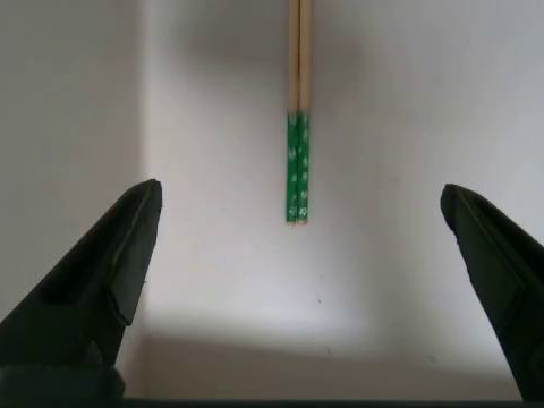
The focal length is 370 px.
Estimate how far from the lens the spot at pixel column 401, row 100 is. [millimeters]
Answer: Roughly 213 mm
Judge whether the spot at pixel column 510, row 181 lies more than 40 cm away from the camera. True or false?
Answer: False
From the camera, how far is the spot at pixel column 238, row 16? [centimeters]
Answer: Roughly 20.9 cm
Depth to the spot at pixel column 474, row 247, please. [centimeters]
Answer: Roughly 10.2 cm
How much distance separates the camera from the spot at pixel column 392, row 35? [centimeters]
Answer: Roughly 20.6 cm
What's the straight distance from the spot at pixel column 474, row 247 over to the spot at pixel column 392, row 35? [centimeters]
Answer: Roughly 14.9 cm
